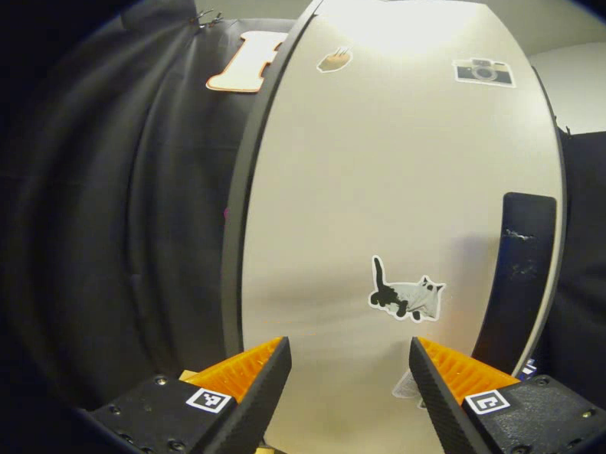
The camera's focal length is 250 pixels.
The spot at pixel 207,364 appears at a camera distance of 61cm.
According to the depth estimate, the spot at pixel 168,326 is 57cm from the camera.
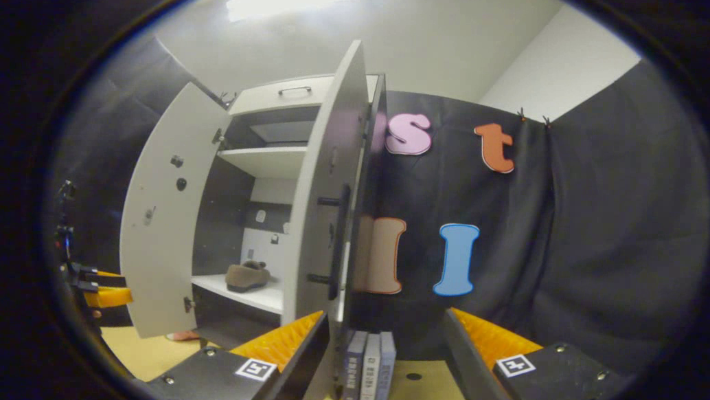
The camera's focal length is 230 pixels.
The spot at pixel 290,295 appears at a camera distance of 20cm.
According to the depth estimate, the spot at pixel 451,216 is 75cm from the camera.
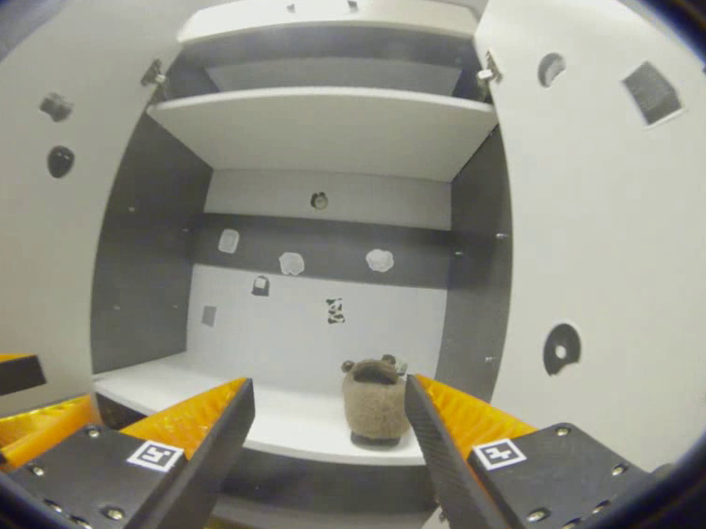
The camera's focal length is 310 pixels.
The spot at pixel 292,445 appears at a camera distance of 25cm.
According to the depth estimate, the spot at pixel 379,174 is 57cm from the camera.
